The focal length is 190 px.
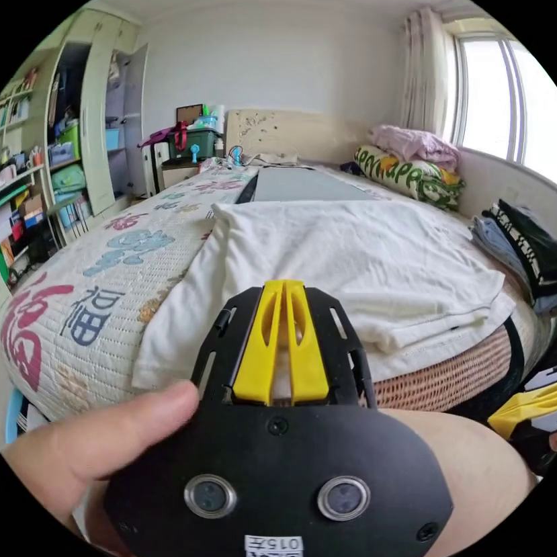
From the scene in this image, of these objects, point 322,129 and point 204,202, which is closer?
point 204,202

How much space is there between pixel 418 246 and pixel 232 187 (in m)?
0.978

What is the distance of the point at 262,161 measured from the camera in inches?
88.88

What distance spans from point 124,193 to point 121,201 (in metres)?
0.407

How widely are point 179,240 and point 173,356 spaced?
36.5cm

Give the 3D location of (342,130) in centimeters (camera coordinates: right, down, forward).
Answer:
(104.9, -246.4, 246.2)

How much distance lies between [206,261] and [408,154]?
224.7cm

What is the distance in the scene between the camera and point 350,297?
0.252 m

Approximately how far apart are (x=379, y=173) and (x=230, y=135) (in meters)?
2.309

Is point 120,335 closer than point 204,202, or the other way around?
point 120,335

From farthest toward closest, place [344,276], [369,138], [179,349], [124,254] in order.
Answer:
[369,138] → [124,254] → [344,276] → [179,349]

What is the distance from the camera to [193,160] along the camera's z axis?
228.5 centimetres

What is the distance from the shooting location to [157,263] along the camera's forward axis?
0.366 m

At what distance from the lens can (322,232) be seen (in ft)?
1.268

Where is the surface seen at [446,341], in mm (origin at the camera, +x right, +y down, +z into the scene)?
(245, 93, 201)

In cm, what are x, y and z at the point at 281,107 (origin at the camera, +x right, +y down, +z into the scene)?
(3.0, -270.7, 227.9)

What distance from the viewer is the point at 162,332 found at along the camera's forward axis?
0.204m

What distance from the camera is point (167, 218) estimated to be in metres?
0.582

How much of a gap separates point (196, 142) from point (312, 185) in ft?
7.743

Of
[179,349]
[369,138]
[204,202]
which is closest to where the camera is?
[179,349]

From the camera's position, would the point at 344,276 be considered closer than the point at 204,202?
Yes

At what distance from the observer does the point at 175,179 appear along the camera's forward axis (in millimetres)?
2230

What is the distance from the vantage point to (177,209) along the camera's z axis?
0.648 m
